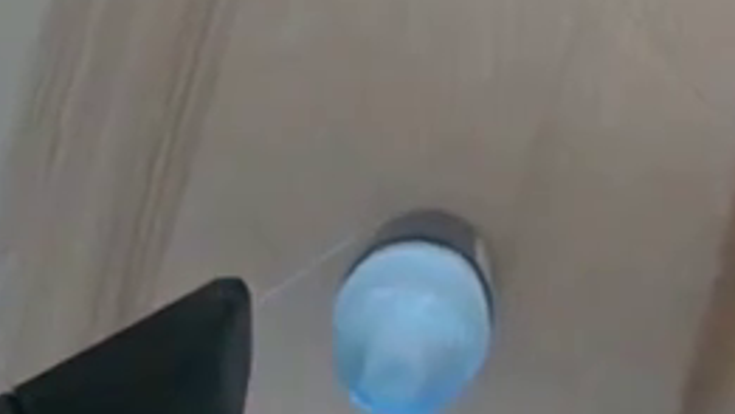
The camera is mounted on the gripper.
Estimate how far from the lens the surface at (18, 133) is. Answer in cm.
Answer:
About 13.3cm from the camera.
How much is the distance from the surface at (536, 69) to the surface at (18, 133) (cm)?
Answer:
Close to 7.3cm.
Estimate the distance from the camera to the surface at (649, 136). Answer in cm.
Answer:
Maybe 12.3cm.
Estimate the camera's range to the surface at (221, 364). Answer in cm.
Answer:
Depth: 9.6cm.
Quick one: the surface at (536, 69) or the surface at (429, 350), which is farther out from the camera?
Answer:
The surface at (536, 69) sits farther back.
Quick one: depth of the surface at (142, 1) (cm)?
Answer:
Close to 12.8cm.
Find the distance between the surface at (519, 305) and the camera. Answer in cm.
Answer:
12.7cm from the camera.
What's the spatial distance between the surface at (142, 1) and the surface at (429, 350) (cm)?
Answer:
Around 6.5cm.
